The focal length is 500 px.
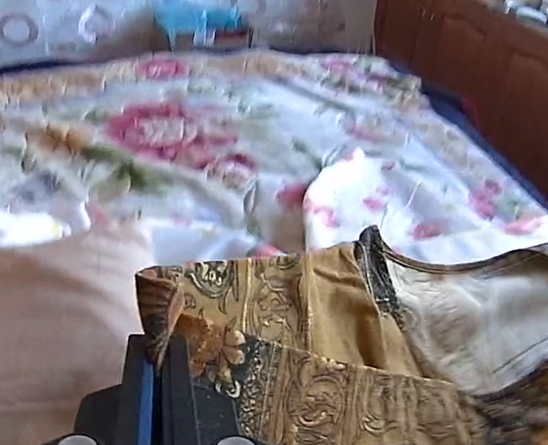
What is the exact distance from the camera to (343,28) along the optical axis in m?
2.04

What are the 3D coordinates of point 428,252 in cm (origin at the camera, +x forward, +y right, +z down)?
(33.4, 10.7, 2.0)

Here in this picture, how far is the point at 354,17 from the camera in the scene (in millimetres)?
2048

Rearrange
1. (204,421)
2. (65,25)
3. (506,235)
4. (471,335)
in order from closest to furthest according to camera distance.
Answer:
(204,421) < (471,335) < (506,235) < (65,25)

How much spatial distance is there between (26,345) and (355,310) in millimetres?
168

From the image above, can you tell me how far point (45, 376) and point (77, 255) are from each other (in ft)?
0.22

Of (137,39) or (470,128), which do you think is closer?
(470,128)

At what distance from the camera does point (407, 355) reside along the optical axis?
0.825 ft

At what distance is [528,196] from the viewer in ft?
3.20

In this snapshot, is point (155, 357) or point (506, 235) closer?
point (155, 357)

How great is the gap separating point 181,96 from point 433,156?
0.56 m

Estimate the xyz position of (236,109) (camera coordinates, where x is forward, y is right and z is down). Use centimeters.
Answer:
(104.8, -7.5, -24.0)

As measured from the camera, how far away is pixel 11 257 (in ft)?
0.74

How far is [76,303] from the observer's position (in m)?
0.20

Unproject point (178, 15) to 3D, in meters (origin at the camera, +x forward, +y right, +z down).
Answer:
(1.673, -0.317, -0.743)

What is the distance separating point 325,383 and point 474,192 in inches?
32.35

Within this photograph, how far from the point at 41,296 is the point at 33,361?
0.03 metres

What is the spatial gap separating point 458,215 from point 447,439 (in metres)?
0.64

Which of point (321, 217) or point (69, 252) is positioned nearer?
point (69, 252)

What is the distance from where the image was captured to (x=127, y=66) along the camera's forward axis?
1.15 meters

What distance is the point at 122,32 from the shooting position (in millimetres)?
1711

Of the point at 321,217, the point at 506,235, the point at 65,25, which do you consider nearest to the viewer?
the point at 506,235

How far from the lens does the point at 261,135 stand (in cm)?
97.4
